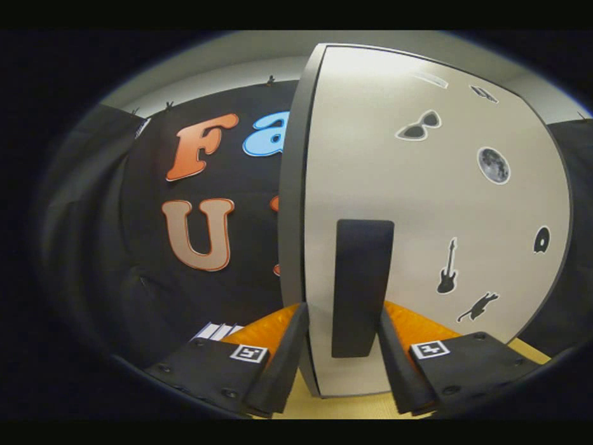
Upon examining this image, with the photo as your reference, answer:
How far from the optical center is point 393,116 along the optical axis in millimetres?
113

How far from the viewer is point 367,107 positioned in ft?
0.381

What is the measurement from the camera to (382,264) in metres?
0.104

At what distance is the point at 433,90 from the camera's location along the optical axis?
4.04 inches

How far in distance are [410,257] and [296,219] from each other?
0.269ft

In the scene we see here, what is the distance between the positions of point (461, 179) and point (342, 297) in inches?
4.81

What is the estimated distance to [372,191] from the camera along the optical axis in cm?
12.2

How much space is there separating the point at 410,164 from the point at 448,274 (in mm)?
96

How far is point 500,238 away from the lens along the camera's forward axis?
0.105 metres

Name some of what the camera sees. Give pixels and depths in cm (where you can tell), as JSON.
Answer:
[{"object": "dark upright handle", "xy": [361, 289], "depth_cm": 10.8}, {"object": "pale yellow table", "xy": [346, 408]}, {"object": "white cabinet door", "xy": [422, 206], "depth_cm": 11.6}]

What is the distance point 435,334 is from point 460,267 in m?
0.075

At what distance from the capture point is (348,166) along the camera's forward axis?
12.3 centimetres

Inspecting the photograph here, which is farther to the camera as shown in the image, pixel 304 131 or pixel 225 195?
pixel 225 195

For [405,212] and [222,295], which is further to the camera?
[222,295]

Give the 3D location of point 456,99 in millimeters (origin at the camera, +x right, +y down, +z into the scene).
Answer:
(116, -117, 99)

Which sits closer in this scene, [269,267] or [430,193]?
[430,193]

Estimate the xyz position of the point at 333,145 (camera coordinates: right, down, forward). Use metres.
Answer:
(0.022, -0.056, 0.123)

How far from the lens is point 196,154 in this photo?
0.515 metres
